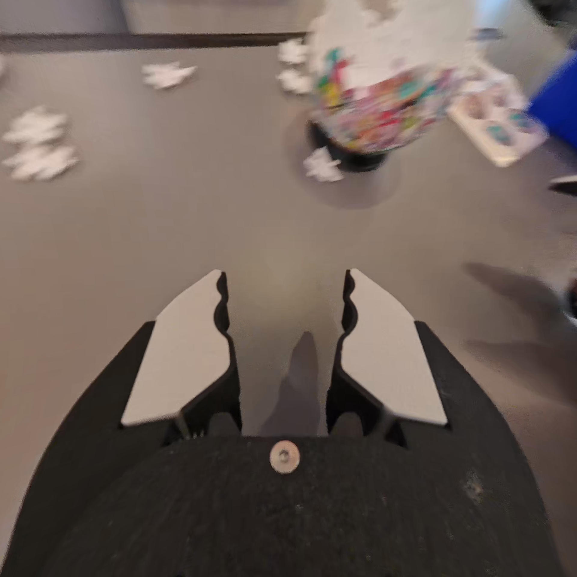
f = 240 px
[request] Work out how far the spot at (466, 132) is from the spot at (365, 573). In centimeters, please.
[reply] It comes to 41.9 centimeters.
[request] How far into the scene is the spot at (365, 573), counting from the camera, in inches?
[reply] 1.4 inches from the camera.
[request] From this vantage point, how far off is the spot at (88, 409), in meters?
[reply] 0.061 meters from the camera.
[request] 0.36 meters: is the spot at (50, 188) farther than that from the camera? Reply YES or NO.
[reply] NO
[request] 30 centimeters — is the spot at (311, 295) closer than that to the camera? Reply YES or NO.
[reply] YES
